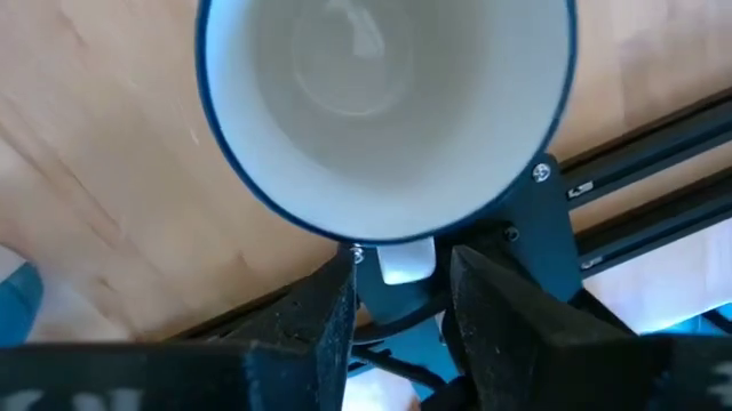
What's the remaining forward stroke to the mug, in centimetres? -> about 8.3 centimeters
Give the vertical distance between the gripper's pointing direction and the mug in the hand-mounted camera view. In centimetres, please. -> 4.0 centimeters up
